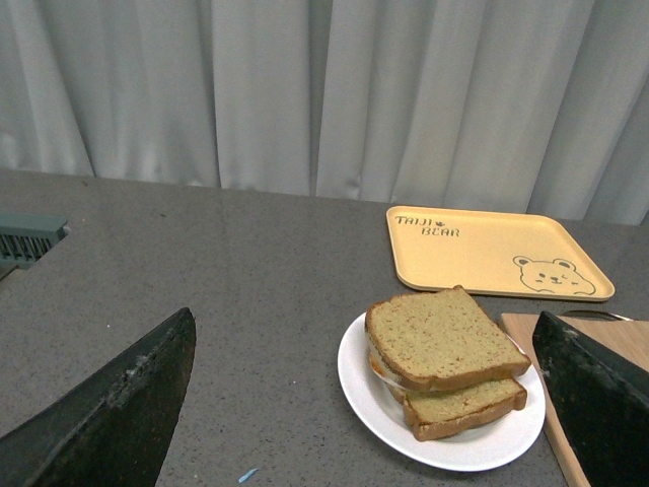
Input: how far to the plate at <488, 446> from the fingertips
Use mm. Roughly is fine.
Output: 312
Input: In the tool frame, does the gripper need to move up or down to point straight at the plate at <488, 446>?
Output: down
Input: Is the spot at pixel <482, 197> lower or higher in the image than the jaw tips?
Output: higher
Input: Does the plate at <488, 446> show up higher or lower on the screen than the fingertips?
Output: lower
